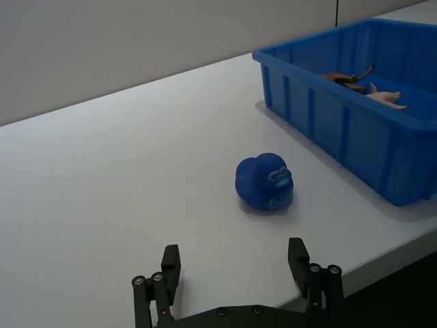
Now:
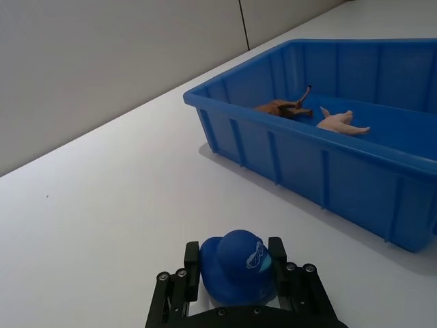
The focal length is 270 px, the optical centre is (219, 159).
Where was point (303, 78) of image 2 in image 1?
[371, 59]
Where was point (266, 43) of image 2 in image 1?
hidden
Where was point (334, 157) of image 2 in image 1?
[352, 114]
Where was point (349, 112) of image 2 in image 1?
[398, 93]
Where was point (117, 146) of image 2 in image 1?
[191, 88]
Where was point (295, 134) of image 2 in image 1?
[327, 91]
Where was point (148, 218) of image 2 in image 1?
[200, 141]
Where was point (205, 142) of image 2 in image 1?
[263, 98]
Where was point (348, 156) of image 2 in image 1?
[359, 111]
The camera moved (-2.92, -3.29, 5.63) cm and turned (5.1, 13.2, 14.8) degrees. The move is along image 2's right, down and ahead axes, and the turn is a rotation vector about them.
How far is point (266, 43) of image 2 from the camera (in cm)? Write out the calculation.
Same point in image 1: hidden, so can't triangulate
Estimated depth ≈ 65.2 cm
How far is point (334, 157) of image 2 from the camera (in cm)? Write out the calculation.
Same point in image 1: (352, 114)
Lens distortion: small
With the camera's turn undone = (352, 114) rotated by (-5.1, -13.2, -14.8) degrees = (270, 119)
Parallax in x = 270 - 334 = -64 px
Pixels from centre = 270 - 219 = 51 px
Depth = (focal length · move right - pixels from centre · move ahead) / parallax = (270 · (-2.92) - 51 · 5.63) / (-64) = (-788.4 - 287.13) / (-64) = -1075.53 / (-64) = 16.8 cm
